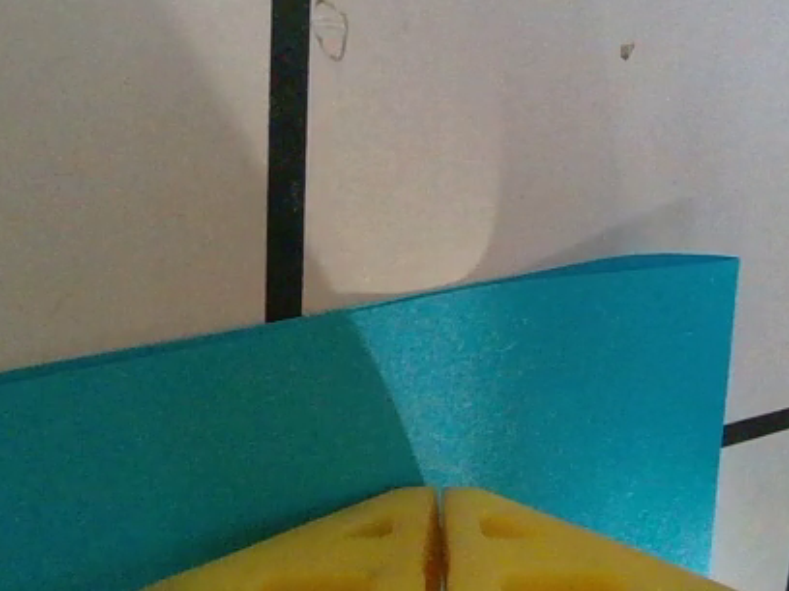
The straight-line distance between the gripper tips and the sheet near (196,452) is 3.3 centimeters.
